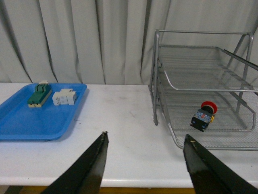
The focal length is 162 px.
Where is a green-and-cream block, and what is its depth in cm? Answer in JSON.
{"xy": [39, 95], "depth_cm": 60.6}
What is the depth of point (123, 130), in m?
0.490
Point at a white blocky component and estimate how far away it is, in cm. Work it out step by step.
Location: (64, 97)
Edges: (52, 97), (76, 96)
Apparent size = √((76 - 52)² + (97 - 96)²) = 24 px
Physical size ≈ 8.4 cm
Depth = focal length × physical size / apparent size = 162 × 8.4 / 24 = 56.7 cm
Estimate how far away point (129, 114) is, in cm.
55.5
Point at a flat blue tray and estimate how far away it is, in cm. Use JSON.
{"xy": [24, 121], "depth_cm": 52.0}
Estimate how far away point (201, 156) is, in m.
0.078
